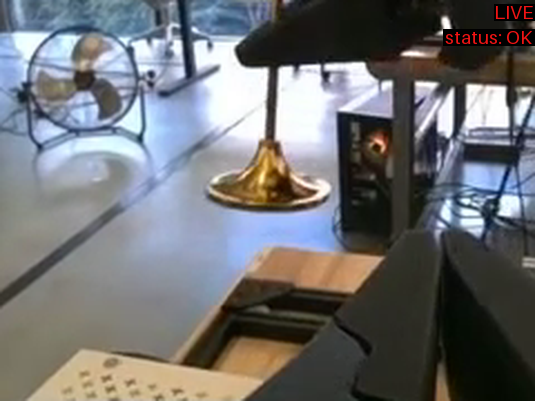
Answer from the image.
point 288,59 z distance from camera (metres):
0.38
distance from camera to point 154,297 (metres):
2.59
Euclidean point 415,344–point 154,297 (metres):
2.57
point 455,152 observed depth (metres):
3.00
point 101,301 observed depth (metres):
2.60
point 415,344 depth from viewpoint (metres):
0.07
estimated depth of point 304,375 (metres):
0.07
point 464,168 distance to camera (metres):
2.94
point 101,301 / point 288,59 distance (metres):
2.33
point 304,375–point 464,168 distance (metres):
2.99
